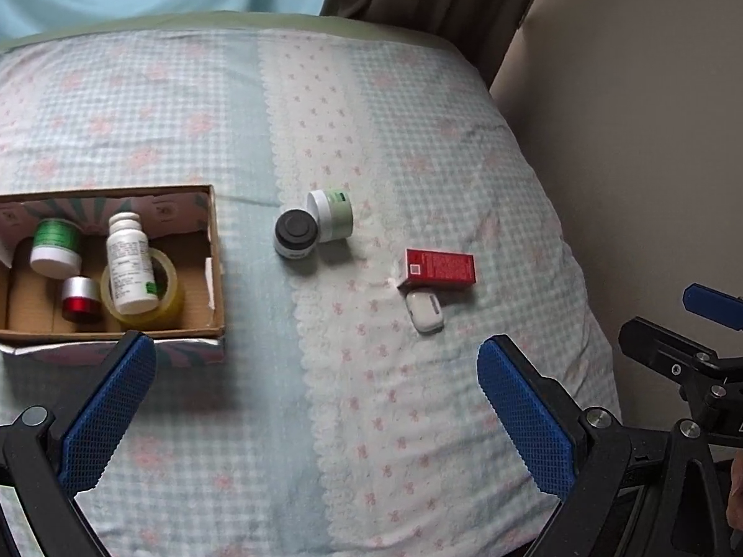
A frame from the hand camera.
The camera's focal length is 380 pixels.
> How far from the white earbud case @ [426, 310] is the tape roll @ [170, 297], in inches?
Around 12.4 in.
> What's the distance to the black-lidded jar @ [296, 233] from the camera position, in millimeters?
Around 468 mm.
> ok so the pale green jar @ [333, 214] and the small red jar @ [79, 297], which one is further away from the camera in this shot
The pale green jar, by depth.
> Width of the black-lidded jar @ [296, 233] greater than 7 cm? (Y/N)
N.
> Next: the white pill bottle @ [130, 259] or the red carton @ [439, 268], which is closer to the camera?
the white pill bottle
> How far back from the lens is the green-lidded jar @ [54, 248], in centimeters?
Roughly 36.8 cm.
